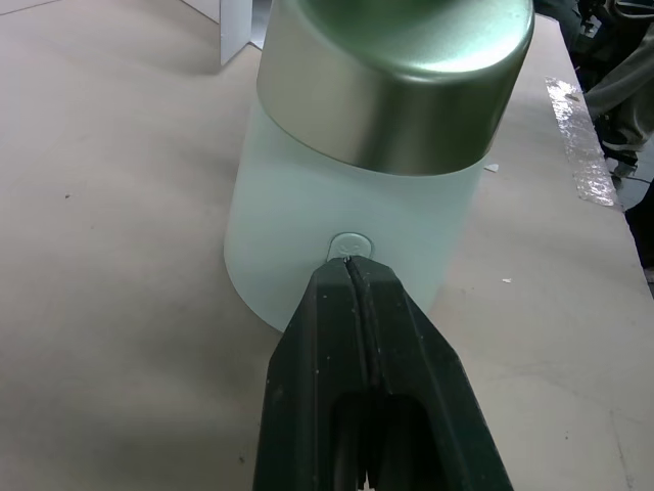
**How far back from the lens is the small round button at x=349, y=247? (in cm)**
10.0 cm, roughly.

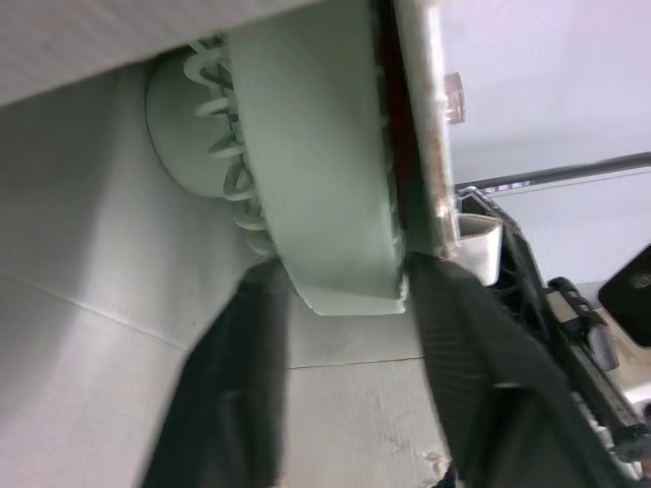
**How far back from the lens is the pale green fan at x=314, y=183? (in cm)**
7.7 cm, roughly.

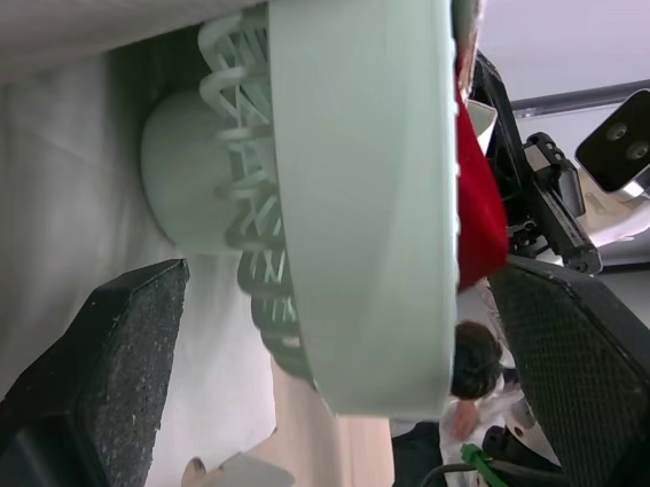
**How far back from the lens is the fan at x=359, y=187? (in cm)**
6.3 cm, roughly.

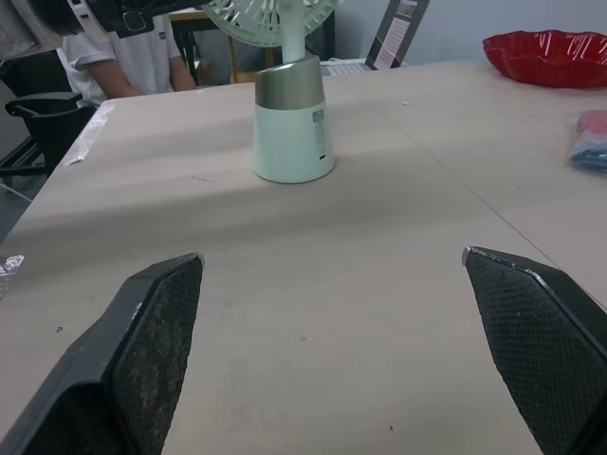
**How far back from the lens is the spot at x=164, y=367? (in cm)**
7.2 cm, roughly.

